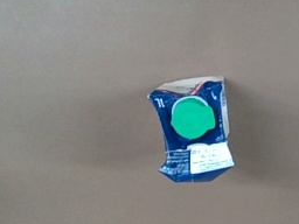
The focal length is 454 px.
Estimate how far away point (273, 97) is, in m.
0.547
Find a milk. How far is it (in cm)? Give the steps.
Location: (193, 130)
Opposite edges: (164, 133), (228, 126)
Apparent span = sqrt((228 - 164)^2 + (133 - 126)^2) = 64 px
True span: about 5.1 cm
Distance from the camera = focal length * true span / apparent span = 454 * 5.1 / 64 = 36.2 cm
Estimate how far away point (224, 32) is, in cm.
53.7
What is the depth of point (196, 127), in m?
0.355
